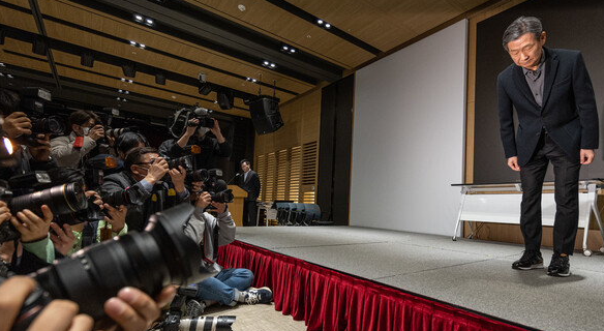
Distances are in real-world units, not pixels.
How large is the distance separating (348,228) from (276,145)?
3968mm

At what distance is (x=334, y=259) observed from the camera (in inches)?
85.4

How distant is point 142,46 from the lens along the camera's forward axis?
5301 mm

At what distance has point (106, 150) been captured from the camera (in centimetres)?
230

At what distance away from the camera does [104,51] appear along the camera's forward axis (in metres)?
5.55

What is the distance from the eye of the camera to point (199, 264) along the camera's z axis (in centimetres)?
45

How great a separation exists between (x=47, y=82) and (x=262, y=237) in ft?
21.7

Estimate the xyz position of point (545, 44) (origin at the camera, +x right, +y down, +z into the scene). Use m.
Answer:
(2.82, -1.40, 3.77)

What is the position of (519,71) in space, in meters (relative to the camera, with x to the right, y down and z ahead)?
(1.20, -0.52, 1.79)

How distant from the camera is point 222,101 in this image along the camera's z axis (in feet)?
23.3

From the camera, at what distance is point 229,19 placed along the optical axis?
4641mm

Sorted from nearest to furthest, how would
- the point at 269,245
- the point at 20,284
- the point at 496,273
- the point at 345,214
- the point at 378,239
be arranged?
the point at 20,284
the point at 496,273
the point at 269,245
the point at 378,239
the point at 345,214

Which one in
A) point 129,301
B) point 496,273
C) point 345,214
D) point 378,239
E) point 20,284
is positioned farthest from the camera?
point 345,214

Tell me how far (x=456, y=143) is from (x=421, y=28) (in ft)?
6.01

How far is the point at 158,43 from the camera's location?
525 cm

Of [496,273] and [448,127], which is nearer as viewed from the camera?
[496,273]

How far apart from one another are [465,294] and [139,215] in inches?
65.7

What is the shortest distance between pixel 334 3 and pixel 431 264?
3.60 m

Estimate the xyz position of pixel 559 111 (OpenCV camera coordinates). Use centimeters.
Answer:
(129, -27, 164)

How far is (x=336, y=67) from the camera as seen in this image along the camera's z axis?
652cm

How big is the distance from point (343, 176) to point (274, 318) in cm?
439

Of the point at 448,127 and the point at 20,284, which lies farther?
the point at 448,127

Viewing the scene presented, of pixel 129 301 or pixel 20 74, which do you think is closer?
pixel 129 301
